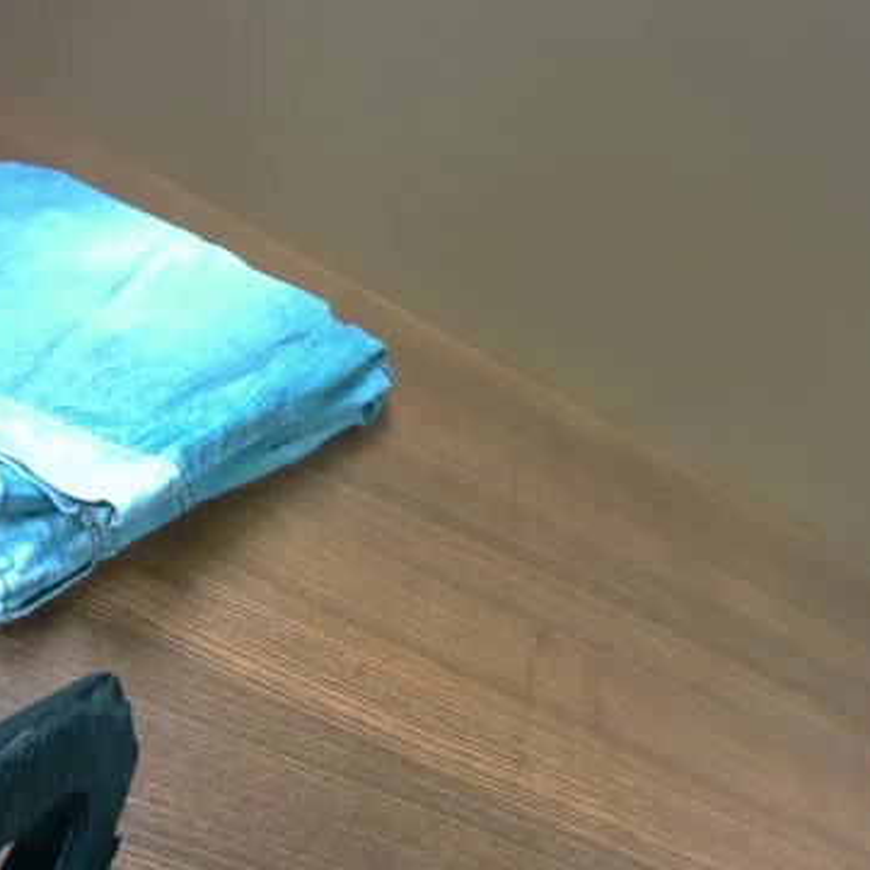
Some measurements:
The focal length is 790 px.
Prompt: How far is the cloth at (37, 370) laterally from where the fingertips are?
[A] right 20 cm
[B] left 20 cm
Response: B

